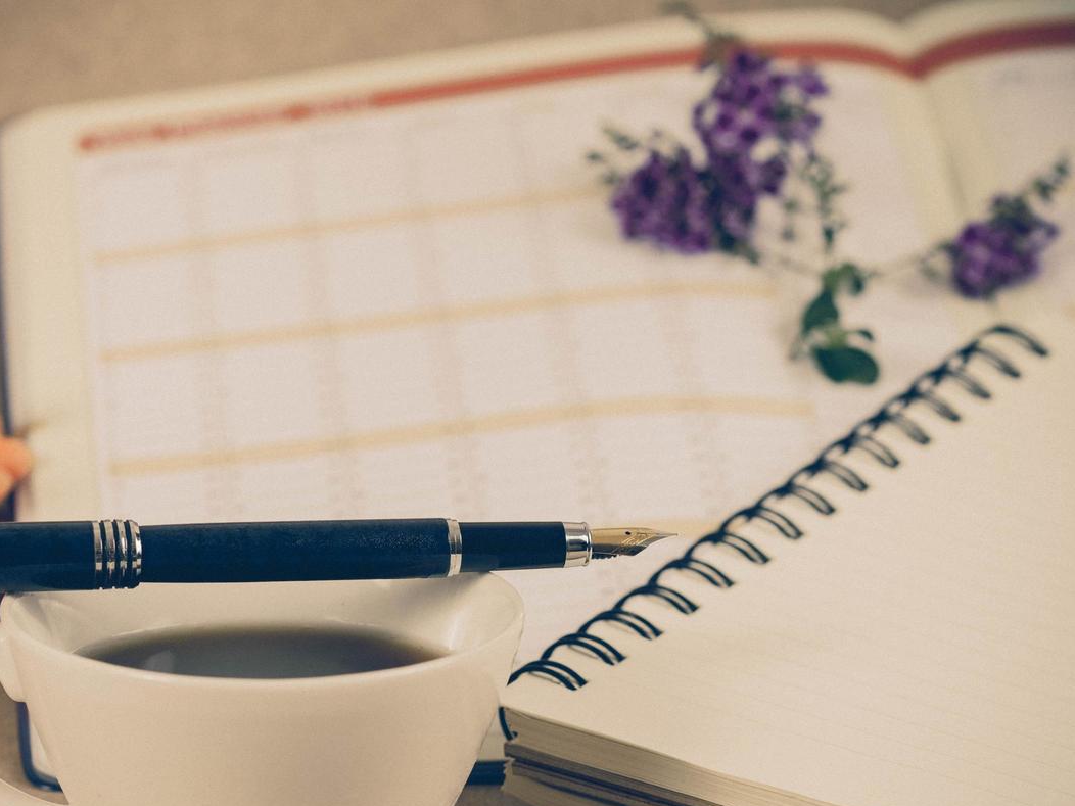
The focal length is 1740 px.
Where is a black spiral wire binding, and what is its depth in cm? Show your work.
Pixel: (776, 518)
Edges: (501, 712), (1023, 333)
Size in pixels = √((1023 - 501)² + (712 - 333)²) = 645 px
Actual size ≈ 13.7 cm
Distance from the camera = focal length × actual size / size in pixels = 1740 × 13.7 / 645 = 37.0 cm
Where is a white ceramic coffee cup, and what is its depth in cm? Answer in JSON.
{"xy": [233, 742], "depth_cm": 25.7}
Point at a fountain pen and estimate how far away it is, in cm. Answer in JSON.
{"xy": [189, 554], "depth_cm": 28.0}
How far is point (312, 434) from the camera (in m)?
0.43
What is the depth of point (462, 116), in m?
0.48
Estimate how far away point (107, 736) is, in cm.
26.4
